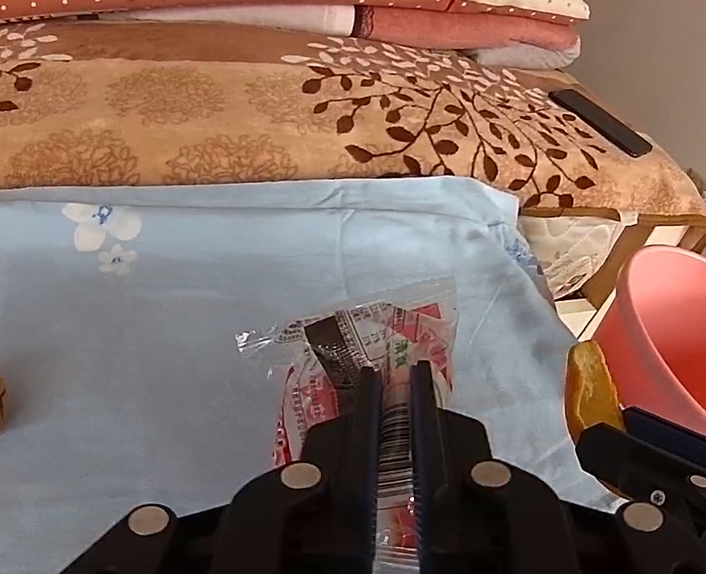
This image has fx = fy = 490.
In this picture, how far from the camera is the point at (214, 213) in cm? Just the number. 28.4
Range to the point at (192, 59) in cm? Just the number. 42.2
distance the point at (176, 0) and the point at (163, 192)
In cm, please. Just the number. 30.5
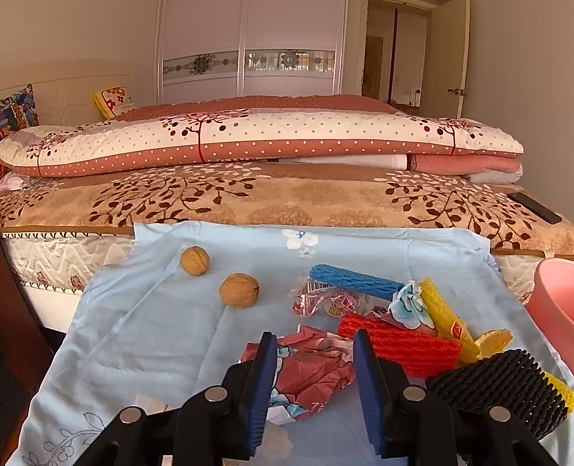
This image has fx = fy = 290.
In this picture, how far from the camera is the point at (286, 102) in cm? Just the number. 145.4
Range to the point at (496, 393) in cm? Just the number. 12.9
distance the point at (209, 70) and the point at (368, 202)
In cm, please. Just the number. 252.9
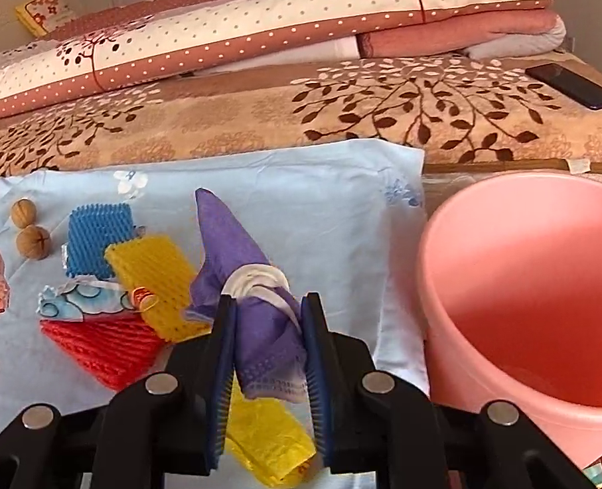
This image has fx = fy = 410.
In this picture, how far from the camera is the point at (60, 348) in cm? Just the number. 25.3
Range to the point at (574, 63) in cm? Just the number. 54.0
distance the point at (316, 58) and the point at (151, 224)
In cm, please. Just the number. 43.2
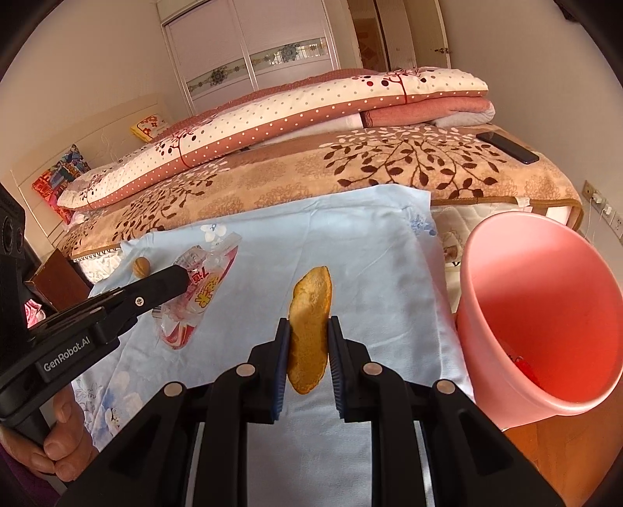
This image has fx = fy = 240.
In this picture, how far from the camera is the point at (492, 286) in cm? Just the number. 23.6
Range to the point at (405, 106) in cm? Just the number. 44.6
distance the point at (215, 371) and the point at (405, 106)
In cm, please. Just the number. 62.0
